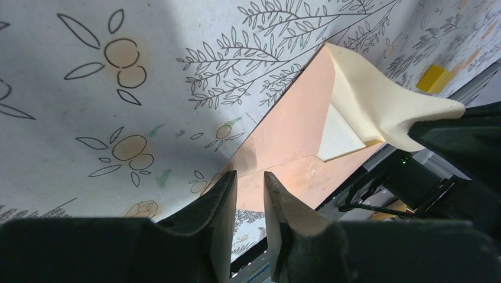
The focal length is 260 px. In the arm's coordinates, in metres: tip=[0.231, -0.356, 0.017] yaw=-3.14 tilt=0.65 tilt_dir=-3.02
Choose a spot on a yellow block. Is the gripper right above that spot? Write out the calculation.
Yellow block: pixel (437, 76)
Spot straight below the gripper: (241, 168)
Gap right in the image ~ 0.221 m
Gap up in the image ~ -0.007 m (measured parallel to the ground, though from here the point appears above the landing spot)
Image right, in the arm's axes = (cos(yaw), sin(yaw)) = (cos(-3.14), sin(-3.14)) = (-1.000, -0.002)
Image up, in the arm's axes = (-sin(yaw), cos(yaw)) = (0.002, -1.000)
Move = gap right * image right + gap up * image up = 0.221 * (-1.000, -0.002) + (-0.007) * (0.002, -1.000) = (-0.221, 0.007) m
New position = tip + move = (0.231, -0.356) + (-0.221, 0.007) = (0.010, -0.349) m
Length of the move = sqrt((-0.221)**2 + 0.007**2) = 0.221 m
Lined up (within 0.02 m)? 0.221 >= 0.02, so no
